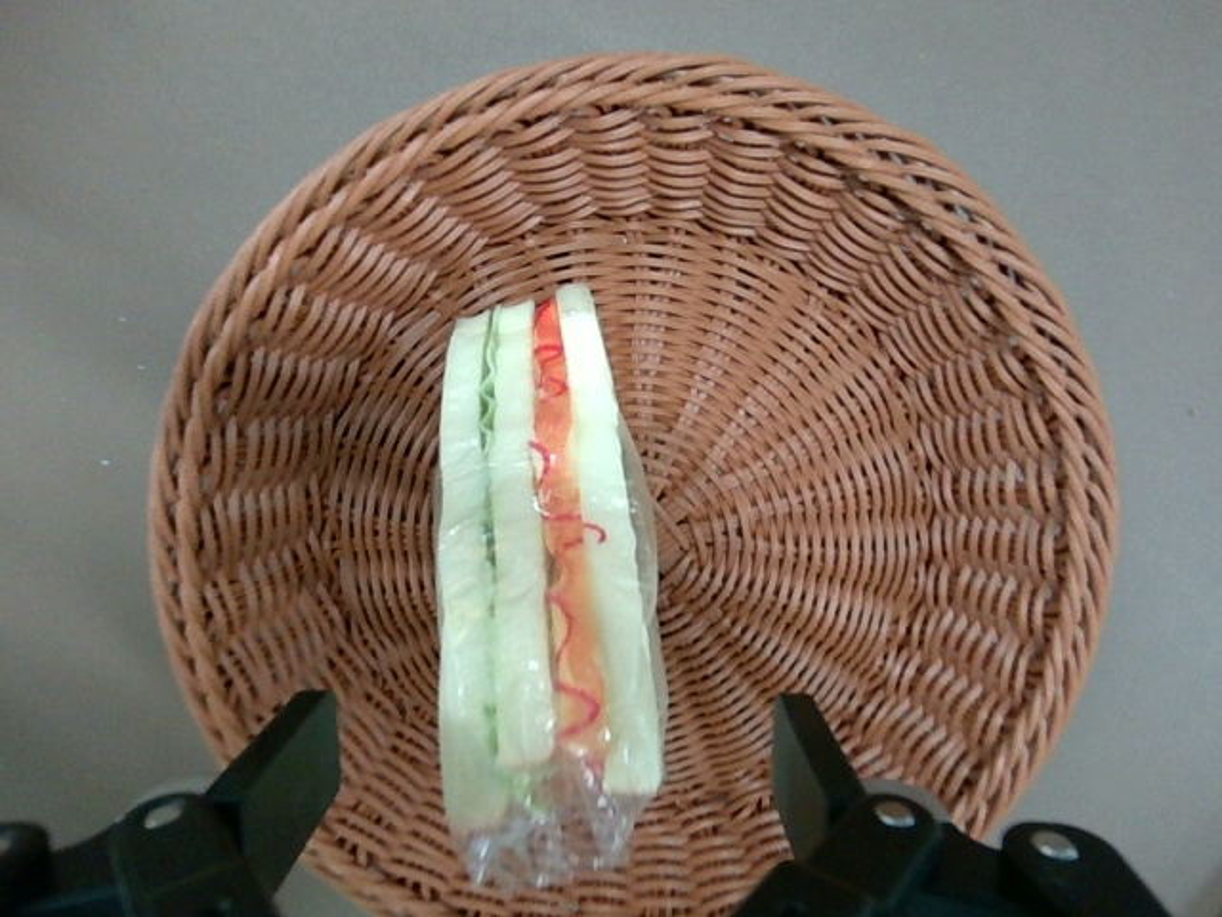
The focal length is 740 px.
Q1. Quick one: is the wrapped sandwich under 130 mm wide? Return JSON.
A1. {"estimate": true}

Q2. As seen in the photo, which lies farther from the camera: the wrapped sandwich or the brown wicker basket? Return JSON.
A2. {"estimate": "brown wicker basket"}

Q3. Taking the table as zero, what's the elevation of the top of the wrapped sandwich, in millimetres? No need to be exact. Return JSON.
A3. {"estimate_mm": 133}

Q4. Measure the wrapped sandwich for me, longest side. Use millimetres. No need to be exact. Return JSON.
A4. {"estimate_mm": 156}

